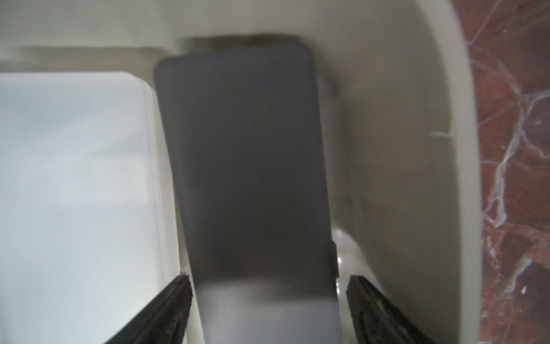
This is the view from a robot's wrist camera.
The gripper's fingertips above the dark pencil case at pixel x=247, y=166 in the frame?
no

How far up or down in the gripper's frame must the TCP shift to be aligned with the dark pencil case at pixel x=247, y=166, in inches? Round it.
up by 2 in

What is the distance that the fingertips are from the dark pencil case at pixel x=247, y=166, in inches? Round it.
2 in

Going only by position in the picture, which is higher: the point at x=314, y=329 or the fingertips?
the fingertips

